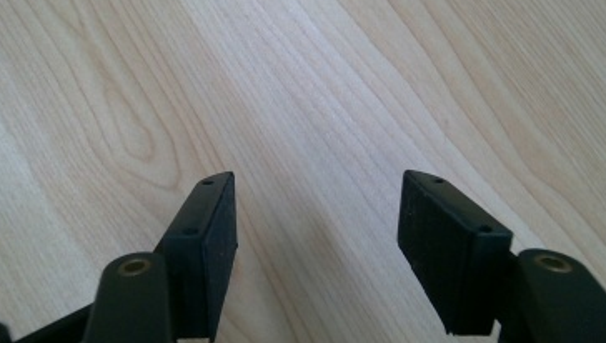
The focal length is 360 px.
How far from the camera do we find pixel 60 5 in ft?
0.427

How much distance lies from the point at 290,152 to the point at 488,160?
8.4 cm

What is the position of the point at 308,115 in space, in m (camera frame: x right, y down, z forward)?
(0.002, -0.022, 0.142)

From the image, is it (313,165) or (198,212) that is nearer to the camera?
(198,212)

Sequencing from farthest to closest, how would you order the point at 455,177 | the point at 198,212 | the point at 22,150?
the point at 455,177, the point at 22,150, the point at 198,212

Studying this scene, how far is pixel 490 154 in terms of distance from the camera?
0.155 meters

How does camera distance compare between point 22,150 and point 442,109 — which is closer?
point 22,150

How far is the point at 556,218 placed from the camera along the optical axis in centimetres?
15.5

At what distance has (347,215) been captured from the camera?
13.7 centimetres

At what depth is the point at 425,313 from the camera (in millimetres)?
136

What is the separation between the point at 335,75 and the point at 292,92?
20 millimetres

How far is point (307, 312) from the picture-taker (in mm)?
128

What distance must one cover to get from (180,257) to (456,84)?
13.9 centimetres

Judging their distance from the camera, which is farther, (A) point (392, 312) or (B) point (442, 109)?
(B) point (442, 109)

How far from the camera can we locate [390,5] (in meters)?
0.160

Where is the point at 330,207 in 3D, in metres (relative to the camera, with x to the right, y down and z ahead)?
(0.010, 0.013, 0.136)

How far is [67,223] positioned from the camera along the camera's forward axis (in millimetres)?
117

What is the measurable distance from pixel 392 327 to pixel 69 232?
0.385 ft

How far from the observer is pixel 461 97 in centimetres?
15.8

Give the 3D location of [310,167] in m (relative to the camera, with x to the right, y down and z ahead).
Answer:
(0.003, -0.002, 0.138)

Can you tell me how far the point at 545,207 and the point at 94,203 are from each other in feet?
0.578

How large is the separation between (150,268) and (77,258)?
0.072 metres

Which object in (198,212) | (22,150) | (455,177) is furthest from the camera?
(455,177)
